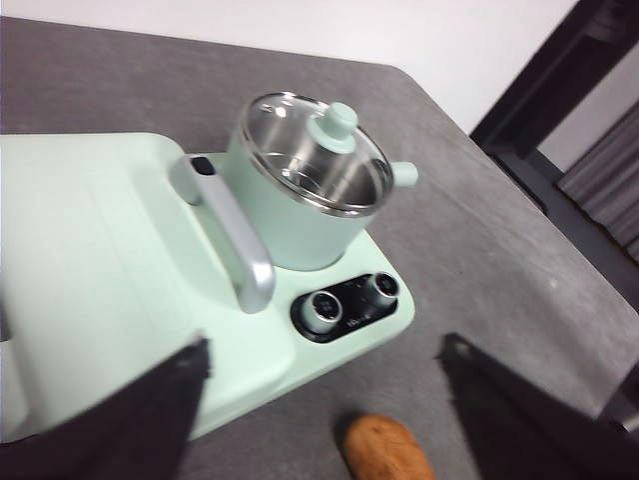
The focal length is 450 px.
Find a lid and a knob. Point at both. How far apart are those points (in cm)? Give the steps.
Lid: pixel (307, 144), depth ~ 40.7 cm
Knob: pixel (320, 307), depth ~ 39.3 cm
Offset in the image plane ~ 14.5 cm
Depth offset = 40.7 - 39.3 = 1.4 cm
Distance = sqrt(offset in the image plane**2 + depth offset**2) = sqrt(14.5**2 + 1.4**2) = 14.6 cm
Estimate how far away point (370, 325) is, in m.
0.435
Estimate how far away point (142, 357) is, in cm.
28.1
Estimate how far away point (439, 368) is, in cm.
51.8
